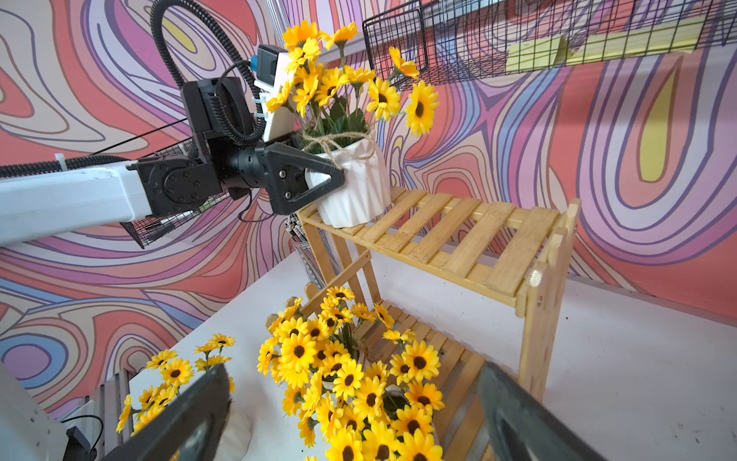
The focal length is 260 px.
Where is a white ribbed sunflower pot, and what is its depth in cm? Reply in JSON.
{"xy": [354, 204], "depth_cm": 28.2}
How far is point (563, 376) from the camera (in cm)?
36.9
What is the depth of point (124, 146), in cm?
53.2
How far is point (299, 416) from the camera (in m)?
0.285
